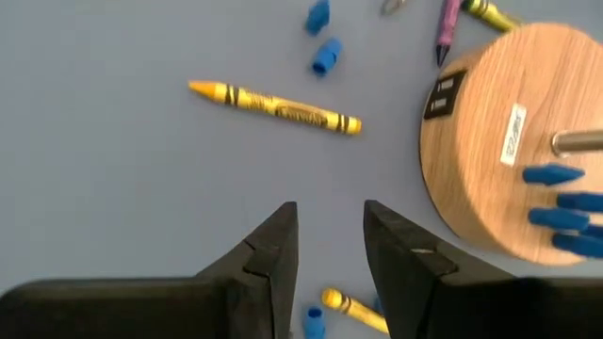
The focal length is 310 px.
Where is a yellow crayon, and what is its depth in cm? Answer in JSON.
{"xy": [237, 97], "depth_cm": 15.5}
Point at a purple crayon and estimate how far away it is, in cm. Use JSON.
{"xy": [445, 32], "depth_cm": 18.8}
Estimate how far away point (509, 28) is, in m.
0.20
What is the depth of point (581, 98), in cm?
17.9
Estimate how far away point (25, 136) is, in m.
0.14
